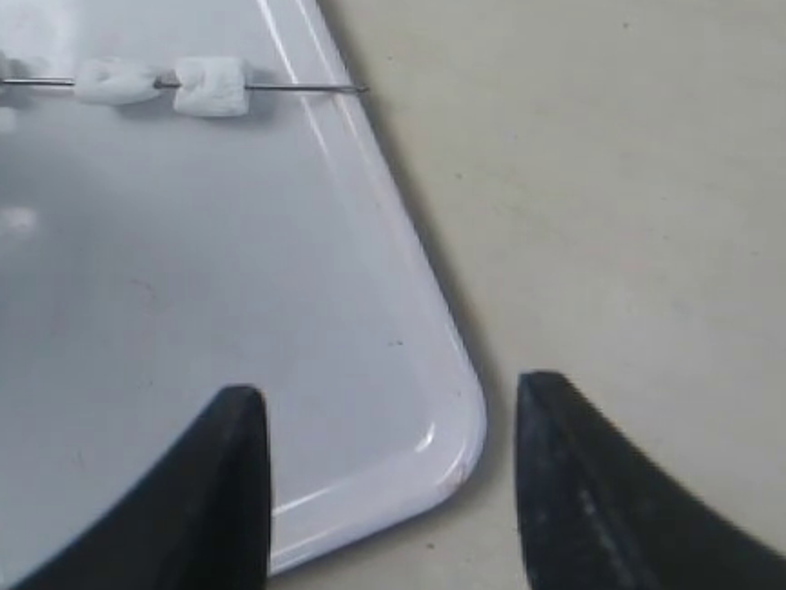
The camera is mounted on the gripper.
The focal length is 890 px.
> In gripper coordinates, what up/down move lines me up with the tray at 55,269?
down 62 mm
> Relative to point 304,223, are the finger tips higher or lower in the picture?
lower
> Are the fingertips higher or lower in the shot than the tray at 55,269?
lower
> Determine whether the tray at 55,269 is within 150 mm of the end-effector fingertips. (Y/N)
N
